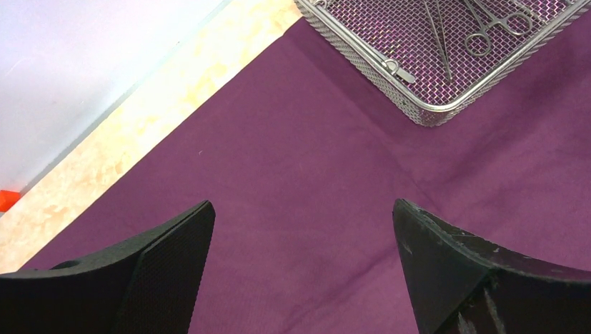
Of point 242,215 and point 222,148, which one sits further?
point 222,148

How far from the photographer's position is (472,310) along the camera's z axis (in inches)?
3.05

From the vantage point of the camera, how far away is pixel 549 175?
0.924ft

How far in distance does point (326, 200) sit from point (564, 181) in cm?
22.7

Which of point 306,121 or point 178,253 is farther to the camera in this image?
point 306,121

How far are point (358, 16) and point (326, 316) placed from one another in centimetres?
35.3

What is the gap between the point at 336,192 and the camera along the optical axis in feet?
1.124

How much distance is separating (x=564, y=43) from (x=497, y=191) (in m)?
0.169

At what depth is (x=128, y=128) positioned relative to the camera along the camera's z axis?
18.26 inches

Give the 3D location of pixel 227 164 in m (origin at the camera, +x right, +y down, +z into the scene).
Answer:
(-0.086, -0.003, 0.394)

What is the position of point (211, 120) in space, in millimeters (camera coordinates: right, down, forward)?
(-113, -62, 419)

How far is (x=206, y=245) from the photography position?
0.141 m

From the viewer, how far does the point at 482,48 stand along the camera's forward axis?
1.071 ft

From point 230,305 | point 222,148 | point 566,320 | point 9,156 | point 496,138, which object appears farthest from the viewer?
point 9,156

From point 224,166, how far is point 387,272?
230 mm

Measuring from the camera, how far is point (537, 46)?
29.3 cm

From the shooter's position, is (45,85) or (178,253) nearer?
(178,253)

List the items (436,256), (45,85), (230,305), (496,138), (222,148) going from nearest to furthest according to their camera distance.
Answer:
(436,256)
(496,138)
(230,305)
(222,148)
(45,85)

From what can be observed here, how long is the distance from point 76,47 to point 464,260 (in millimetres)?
516

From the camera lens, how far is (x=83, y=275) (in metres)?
0.063

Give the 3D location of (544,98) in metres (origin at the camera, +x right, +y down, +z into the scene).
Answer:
(0.249, -0.069, 0.298)

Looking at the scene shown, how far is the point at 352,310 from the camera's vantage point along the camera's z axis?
30.8cm
